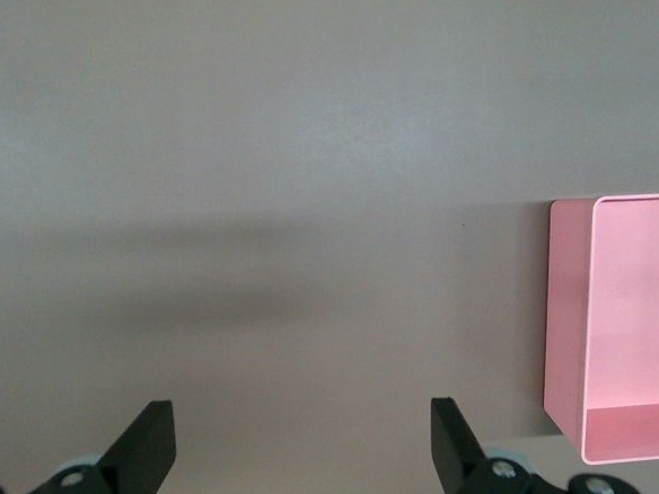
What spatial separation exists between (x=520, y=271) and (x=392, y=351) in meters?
0.202

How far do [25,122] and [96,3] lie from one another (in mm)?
162

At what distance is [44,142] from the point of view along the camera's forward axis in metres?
0.519

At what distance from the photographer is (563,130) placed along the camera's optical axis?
0.550m

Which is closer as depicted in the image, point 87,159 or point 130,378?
point 87,159

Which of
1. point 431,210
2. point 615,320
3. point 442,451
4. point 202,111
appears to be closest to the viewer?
point 442,451

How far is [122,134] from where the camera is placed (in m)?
0.522

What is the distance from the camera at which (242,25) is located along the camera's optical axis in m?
0.510

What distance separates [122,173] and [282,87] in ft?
0.722

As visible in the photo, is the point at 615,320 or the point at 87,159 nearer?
the point at 87,159

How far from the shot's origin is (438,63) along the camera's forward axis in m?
0.528

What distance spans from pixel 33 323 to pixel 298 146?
403mm

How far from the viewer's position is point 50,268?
1.781 feet

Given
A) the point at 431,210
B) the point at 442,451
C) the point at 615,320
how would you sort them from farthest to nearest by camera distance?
the point at 615,320 > the point at 431,210 > the point at 442,451

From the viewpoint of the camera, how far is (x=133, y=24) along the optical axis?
1.651 ft

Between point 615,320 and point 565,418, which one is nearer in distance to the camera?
point 565,418

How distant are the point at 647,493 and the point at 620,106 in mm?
562

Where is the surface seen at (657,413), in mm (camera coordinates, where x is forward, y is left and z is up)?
(602, -459, -233)

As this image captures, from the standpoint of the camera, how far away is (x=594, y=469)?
63.1cm

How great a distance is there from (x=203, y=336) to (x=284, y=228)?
0.176 m

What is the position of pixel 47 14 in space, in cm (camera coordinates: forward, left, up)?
(49.7, 32.2, 26.7)

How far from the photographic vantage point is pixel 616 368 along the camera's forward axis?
1.993 feet

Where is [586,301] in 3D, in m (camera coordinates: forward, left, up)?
(0.493, -0.293, -0.063)
